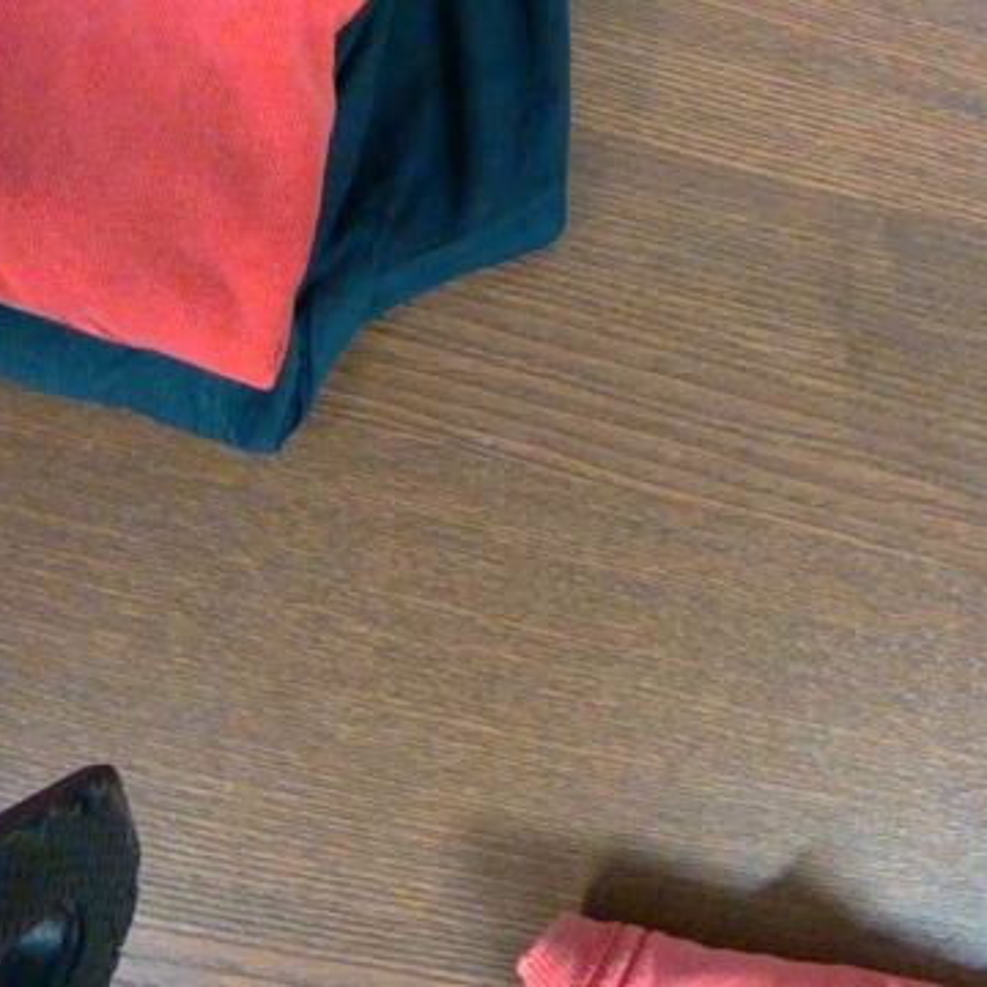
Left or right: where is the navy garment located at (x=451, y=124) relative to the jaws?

left

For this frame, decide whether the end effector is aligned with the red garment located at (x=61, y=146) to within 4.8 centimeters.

No

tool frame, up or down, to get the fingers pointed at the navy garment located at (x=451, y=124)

up

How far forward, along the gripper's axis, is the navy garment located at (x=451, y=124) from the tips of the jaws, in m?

0.202

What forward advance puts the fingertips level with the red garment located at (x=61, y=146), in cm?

10.1

